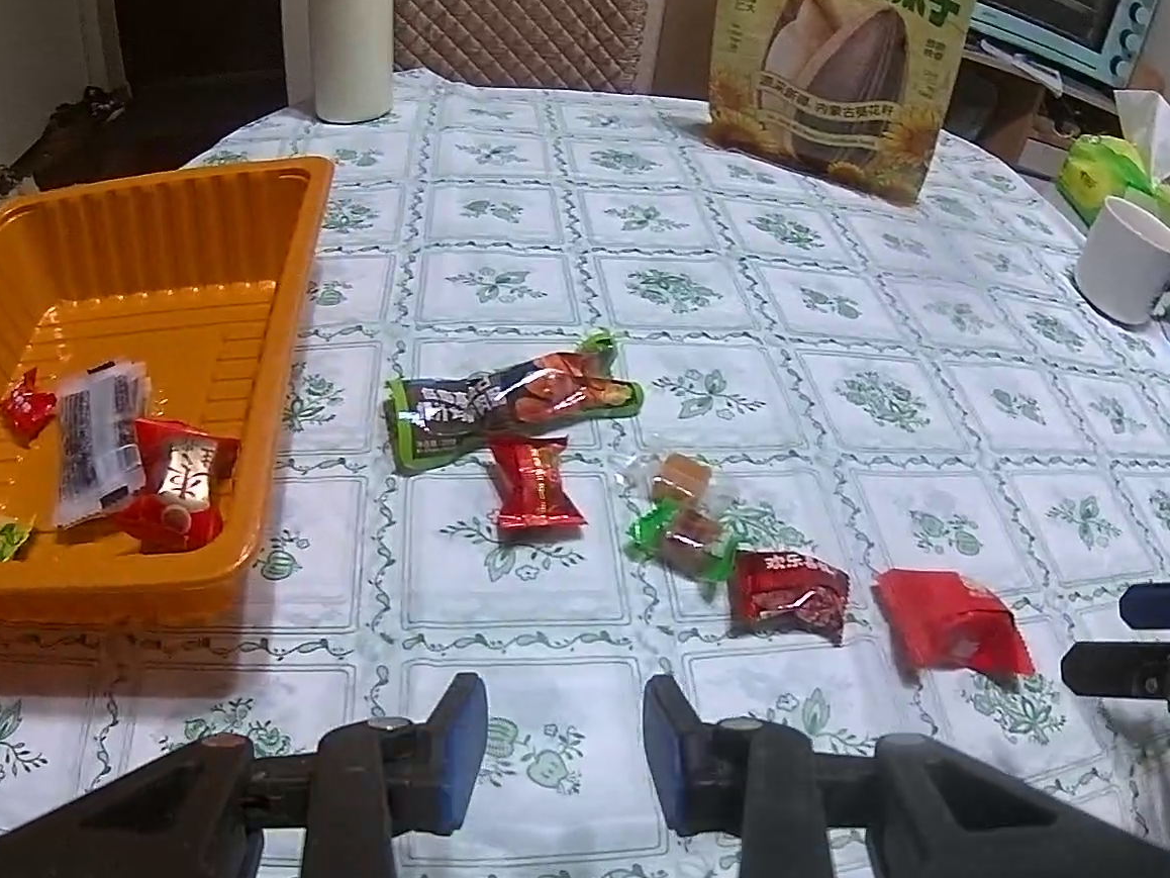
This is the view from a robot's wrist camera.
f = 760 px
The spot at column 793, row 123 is 0.041 m above the table.
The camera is 0.238 m above the table.
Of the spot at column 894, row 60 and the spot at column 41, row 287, the spot at column 41, row 287 is lower.
